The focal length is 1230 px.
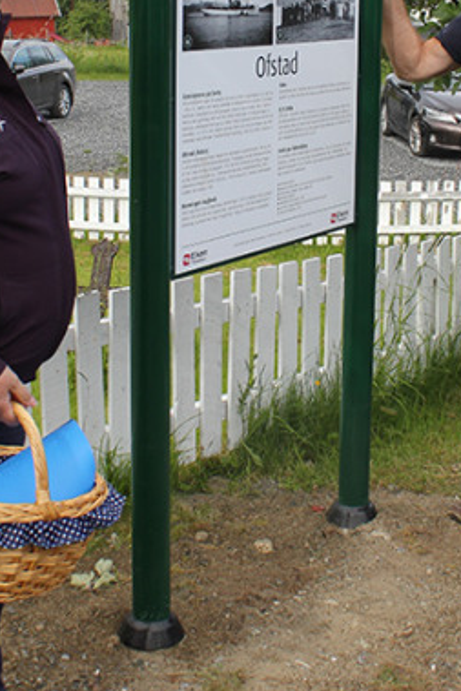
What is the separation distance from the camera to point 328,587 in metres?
3.82

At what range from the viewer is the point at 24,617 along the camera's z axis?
3.65 m

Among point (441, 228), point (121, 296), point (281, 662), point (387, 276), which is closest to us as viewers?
point (281, 662)

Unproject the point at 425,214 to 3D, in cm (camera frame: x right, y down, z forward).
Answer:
(164, -110, 1030)

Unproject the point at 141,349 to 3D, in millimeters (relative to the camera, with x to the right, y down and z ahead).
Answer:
(-237, 6, 3348)

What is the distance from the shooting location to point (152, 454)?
341 centimetres

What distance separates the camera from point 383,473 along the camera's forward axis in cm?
472

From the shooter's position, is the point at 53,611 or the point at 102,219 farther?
the point at 102,219

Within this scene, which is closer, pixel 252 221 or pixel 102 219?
pixel 252 221

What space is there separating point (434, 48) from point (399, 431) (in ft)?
5.67

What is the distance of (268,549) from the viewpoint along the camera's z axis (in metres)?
4.08

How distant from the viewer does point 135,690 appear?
3.28m

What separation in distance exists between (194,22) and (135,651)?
5.55 ft

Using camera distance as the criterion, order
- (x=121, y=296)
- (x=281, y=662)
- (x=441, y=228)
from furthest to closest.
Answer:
(x=441, y=228) → (x=121, y=296) → (x=281, y=662)

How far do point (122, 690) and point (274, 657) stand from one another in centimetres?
42

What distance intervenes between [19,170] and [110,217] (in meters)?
8.27

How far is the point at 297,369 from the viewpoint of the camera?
16.9 ft

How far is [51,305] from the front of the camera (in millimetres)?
2575

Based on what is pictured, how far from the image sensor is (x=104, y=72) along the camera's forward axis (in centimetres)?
3722

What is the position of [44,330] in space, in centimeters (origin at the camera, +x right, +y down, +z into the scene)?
(-38, -3, 257)

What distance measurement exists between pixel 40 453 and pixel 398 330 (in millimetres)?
3245

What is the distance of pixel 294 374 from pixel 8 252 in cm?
271

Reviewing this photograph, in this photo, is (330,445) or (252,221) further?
(330,445)
